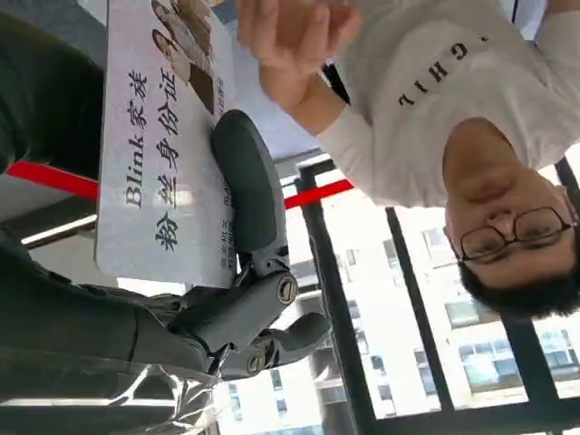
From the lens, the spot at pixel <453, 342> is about 286.4 centimeters away.
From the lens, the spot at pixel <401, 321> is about 301.5 centimeters away.
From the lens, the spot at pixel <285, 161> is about 340.7 centimeters away.
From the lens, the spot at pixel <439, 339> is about 289.2 centimeters away.
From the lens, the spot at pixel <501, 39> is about 73.5 centimeters away.
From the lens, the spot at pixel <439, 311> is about 293.9 centimeters away.
